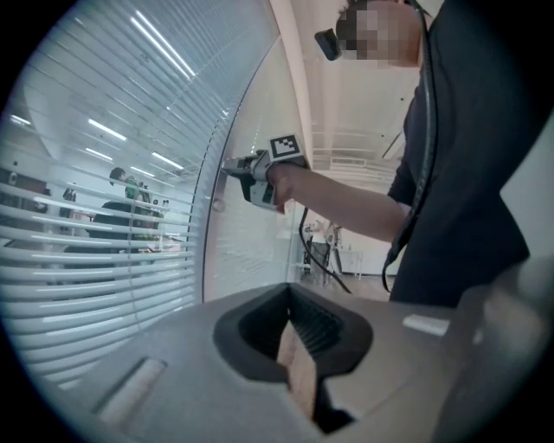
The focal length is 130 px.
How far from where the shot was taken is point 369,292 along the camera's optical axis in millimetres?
2186

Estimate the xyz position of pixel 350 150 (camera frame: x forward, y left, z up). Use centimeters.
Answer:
(296.8, -181.4, 181.3)

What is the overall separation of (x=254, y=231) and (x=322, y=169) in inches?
134.03

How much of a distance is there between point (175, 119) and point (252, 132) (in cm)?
33.3

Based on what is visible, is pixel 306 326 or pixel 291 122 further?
pixel 291 122

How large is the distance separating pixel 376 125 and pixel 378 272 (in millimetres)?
3535

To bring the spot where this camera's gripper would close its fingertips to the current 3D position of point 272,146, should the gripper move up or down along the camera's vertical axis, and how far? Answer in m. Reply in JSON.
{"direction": "up", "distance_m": 0.198}

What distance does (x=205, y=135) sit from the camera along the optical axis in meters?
0.267

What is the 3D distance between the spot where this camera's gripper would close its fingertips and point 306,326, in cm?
4.1

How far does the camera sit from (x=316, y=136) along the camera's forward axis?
2.770m

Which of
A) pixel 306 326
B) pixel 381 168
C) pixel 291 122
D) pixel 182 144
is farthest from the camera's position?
pixel 381 168

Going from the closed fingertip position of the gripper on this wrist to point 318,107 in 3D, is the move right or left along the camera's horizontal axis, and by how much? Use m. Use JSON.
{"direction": "right", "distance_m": 0.720}

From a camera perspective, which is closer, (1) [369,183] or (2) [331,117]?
(2) [331,117]

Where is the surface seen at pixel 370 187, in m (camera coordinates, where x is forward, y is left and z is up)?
(3.121, -2.433, 0.893)

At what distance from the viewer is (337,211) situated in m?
0.243

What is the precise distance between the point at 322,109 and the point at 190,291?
121.63 inches

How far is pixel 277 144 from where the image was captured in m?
0.236

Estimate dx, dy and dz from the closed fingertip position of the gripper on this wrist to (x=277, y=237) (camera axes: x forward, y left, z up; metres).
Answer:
(0.797, 0.032, -0.070)

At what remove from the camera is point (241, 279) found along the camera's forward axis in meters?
0.493

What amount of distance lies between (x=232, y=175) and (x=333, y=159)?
12.154 ft

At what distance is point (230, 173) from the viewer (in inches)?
11.75

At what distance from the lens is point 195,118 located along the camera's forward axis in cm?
22.4

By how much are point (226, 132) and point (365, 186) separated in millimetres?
3806

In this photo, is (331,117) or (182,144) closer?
(182,144)

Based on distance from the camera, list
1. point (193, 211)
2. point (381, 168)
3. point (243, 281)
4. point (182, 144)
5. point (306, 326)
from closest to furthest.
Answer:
point (306, 326) < point (182, 144) < point (193, 211) < point (243, 281) < point (381, 168)

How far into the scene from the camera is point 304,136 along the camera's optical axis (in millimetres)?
1639

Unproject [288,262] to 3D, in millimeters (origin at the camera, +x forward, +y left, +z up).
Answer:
(1303, -80, -440)
